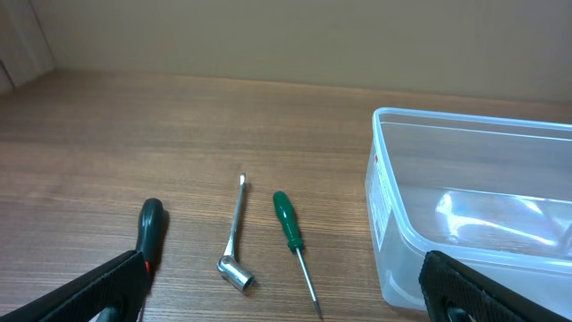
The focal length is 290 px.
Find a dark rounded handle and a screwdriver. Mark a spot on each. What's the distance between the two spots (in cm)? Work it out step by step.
Dark rounded handle: pixel (152, 216), depth: about 28.1 cm
Screwdriver: pixel (282, 206), depth: about 31.0 cm
Difference across the image: about 12.6 cm
Depth difference = 31.0 - 28.1 = 2.9 cm
Distance = sqrt(difference across the image^2 + depth difference^2) = sqrt(12.6^2 + 2.9^2) = 12.9 cm
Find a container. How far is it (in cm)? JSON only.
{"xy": [469, 174], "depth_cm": 33.2}
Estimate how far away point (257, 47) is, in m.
0.564
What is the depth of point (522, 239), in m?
0.305
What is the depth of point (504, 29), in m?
0.514
